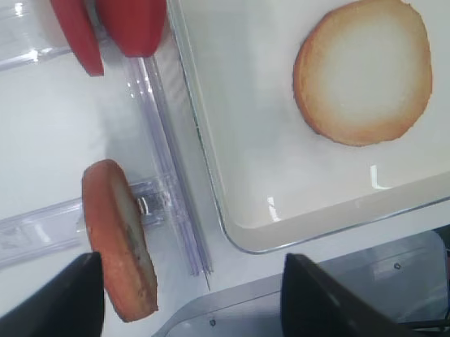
left or right to line up w/ the white tray at (290, 186)?
(a) left
(b) right
(b)
Robot, how far forward along the gripper's axis is the white tray at (290, 186) from your fingertips?
(a) 10 inches
(b) 7 inches
(b)
